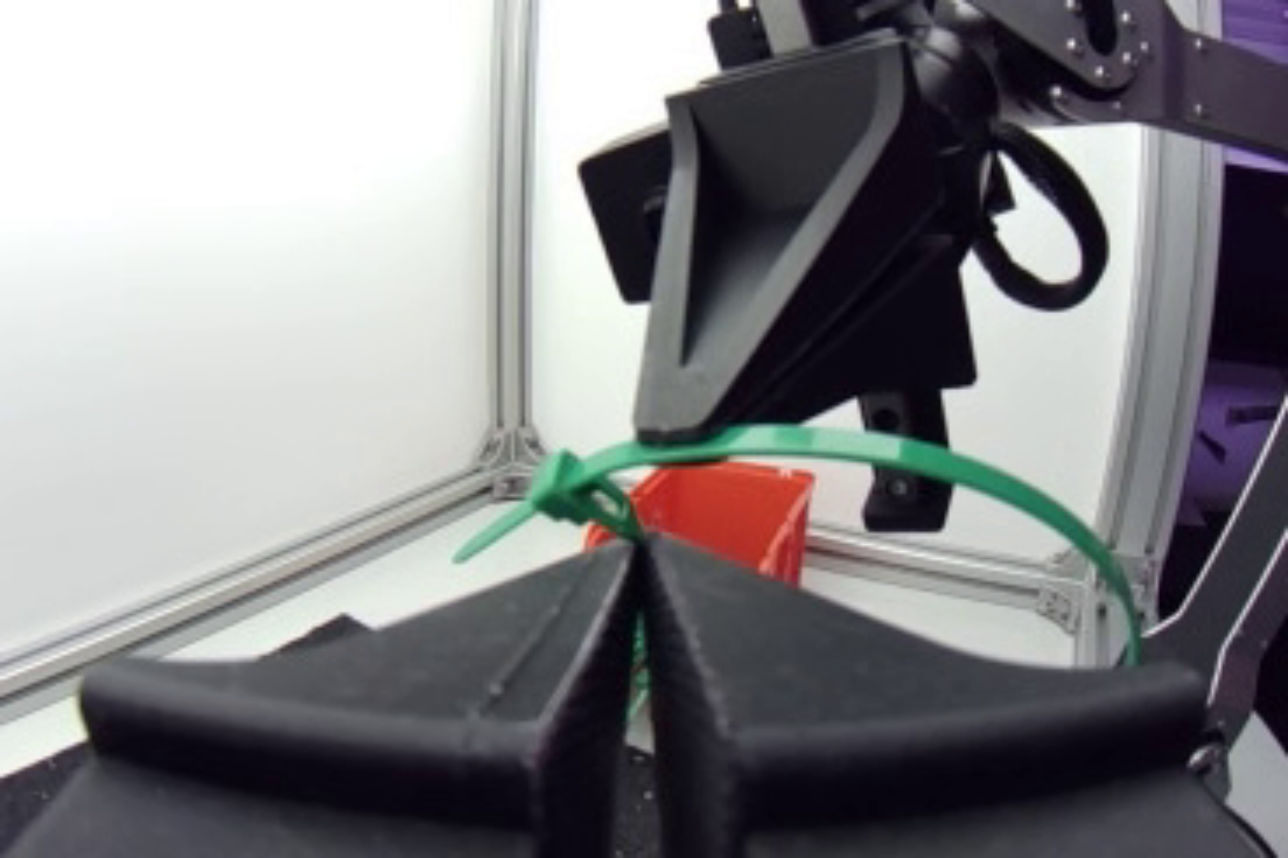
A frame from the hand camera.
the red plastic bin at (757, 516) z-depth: 72 cm.
